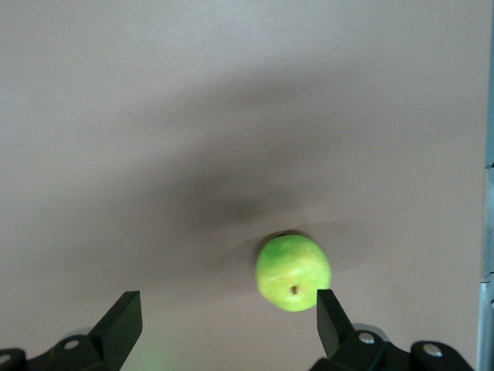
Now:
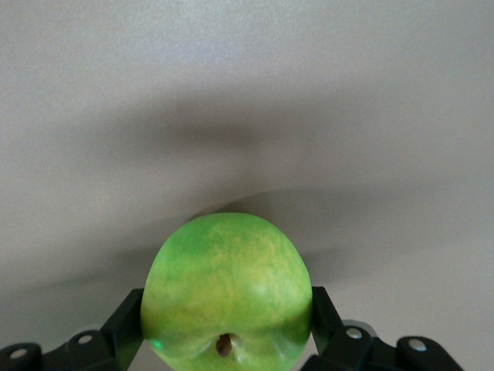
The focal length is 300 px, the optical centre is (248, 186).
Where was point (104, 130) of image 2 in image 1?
[235, 201]
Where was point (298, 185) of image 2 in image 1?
[321, 222]
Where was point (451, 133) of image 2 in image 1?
[394, 197]
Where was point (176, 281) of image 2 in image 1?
[276, 267]
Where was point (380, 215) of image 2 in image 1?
[362, 235]
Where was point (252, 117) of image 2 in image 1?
[300, 194]
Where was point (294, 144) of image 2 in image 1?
[319, 205]
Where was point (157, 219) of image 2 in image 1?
[255, 238]
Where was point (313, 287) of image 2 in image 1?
on the gripper
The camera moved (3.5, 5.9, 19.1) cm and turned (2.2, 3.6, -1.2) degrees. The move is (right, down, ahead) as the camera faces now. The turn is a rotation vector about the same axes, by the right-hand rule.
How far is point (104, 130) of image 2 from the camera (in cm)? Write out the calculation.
Match in image 1: (235, 201)
Lens distortion: small
With the camera's turn undone = (235, 201) rotated by (-2.2, -3.6, 1.2) degrees = (216, 212)
Shift in x = 216 - 104 = 112 px
Pixels from centre = 216 - 248 = -32 px
Depth = (focal length * move right - pixels from centre * move ahead) / shift = (300 * 3.5 - (-32) * 19.1) / 112 = (1050 - (-611.2)) / 112 = 1661.2 / 112 = 14.8 cm
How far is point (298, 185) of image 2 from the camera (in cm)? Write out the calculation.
Match in image 1: (321, 222)
Lens distortion: small
With the camera's turn undone = (321, 222) rotated by (-2.2, -3.6, 1.2) degrees = (301, 235)
Shift in y = 235 - 185 = 50 px
Pixels from centre = 235 - 186 = 49 px
Depth = (focal length * move down - pixels from centre * move ahead) / shift = (300 * 5.9 - 49 * 19.1) / 50 = (1770 - 935.9) / 50 = 834.1 / 50 = 16.7 cm
